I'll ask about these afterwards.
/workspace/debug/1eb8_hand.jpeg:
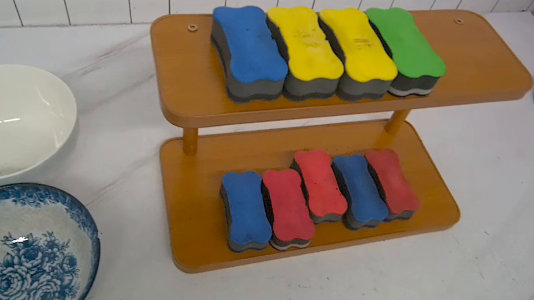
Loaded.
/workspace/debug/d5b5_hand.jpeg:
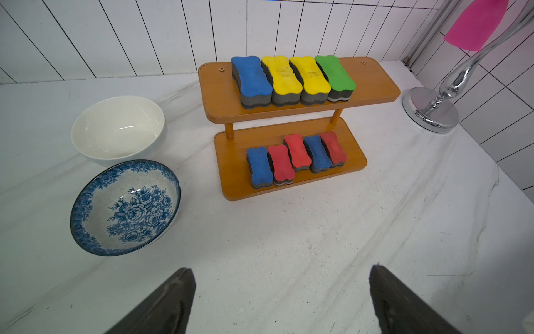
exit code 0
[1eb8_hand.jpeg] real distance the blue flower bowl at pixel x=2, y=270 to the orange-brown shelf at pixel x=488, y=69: 40.8 cm
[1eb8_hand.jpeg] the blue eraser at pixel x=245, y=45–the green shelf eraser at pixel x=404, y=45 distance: 11.7 cm
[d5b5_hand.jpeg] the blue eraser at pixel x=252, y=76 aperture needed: 3.7 cm
